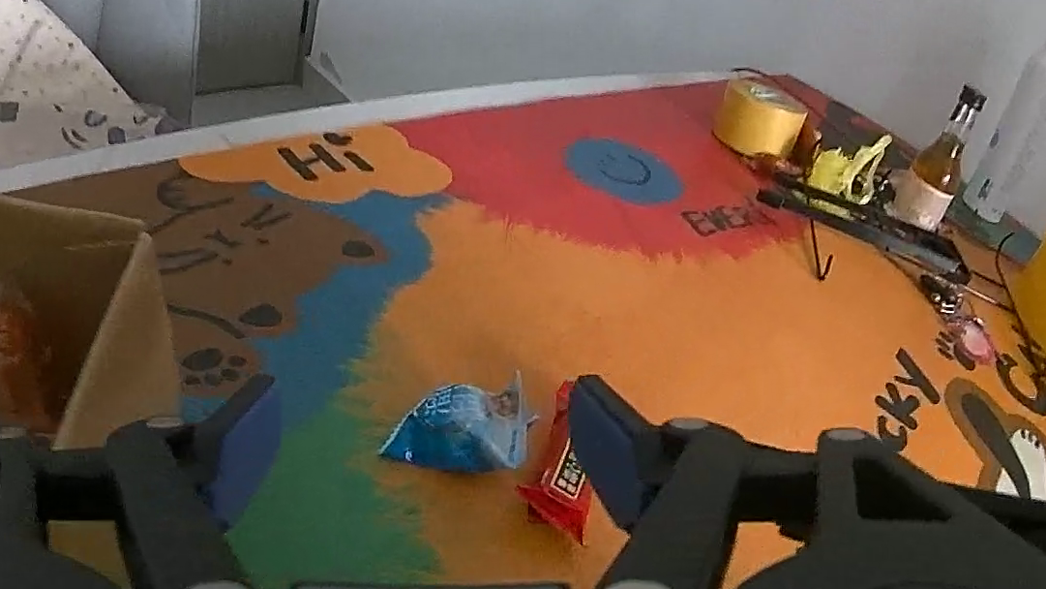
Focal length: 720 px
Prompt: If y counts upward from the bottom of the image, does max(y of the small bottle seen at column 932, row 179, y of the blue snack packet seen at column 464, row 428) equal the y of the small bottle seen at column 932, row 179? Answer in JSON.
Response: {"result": "yes"}

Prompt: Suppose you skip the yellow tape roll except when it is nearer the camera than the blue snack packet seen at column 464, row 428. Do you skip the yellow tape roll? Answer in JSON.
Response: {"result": "yes"}

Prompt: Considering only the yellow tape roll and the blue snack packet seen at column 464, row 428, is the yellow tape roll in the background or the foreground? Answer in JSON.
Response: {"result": "the background"}

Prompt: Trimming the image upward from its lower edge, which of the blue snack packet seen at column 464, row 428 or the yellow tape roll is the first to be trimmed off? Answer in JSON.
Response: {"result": "the blue snack packet"}

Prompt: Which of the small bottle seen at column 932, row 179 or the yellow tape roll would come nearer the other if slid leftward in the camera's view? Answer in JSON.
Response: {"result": "the small bottle"}

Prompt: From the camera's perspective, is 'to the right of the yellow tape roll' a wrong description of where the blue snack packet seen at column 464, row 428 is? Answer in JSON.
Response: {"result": "yes"}

